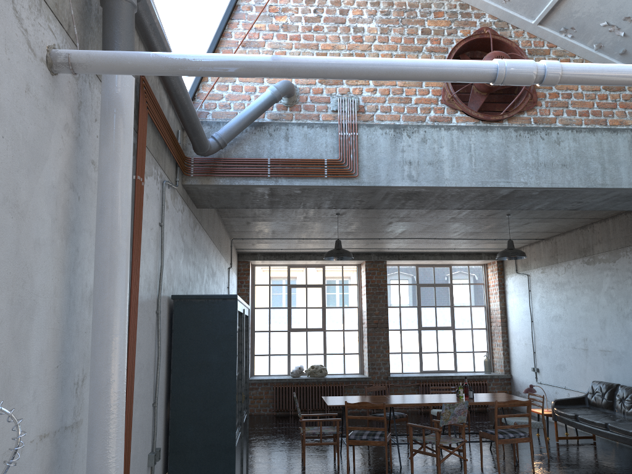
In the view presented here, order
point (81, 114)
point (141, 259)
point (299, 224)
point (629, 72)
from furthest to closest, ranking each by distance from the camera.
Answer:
point (299, 224)
point (141, 259)
point (81, 114)
point (629, 72)

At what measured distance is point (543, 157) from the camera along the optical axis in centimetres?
577

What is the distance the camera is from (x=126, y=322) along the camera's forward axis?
2.37 m

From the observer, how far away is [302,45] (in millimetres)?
5893

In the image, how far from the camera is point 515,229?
1079 centimetres

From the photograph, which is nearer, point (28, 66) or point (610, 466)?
point (28, 66)

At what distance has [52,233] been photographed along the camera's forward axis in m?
2.28

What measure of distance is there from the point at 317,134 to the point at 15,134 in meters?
3.89

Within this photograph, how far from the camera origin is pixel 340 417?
12.5 metres

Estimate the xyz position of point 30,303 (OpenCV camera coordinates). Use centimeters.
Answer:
(-108, 25, 208)

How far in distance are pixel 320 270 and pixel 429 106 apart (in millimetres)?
9067

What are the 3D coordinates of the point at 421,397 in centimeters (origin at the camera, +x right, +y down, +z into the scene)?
(170, 258, 883)

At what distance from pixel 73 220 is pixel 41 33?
2.67 ft

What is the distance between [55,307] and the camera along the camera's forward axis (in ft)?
7.61

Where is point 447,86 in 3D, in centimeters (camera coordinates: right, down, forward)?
(142, -162, 588)

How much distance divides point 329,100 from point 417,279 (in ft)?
31.6

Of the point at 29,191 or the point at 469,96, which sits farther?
the point at 469,96

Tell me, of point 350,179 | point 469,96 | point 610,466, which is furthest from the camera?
point 610,466

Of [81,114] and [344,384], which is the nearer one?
[81,114]

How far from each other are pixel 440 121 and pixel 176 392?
3.79m

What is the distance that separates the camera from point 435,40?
19.8ft

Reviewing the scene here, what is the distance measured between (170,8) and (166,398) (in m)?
3.23

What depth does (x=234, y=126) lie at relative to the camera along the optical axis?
210 inches
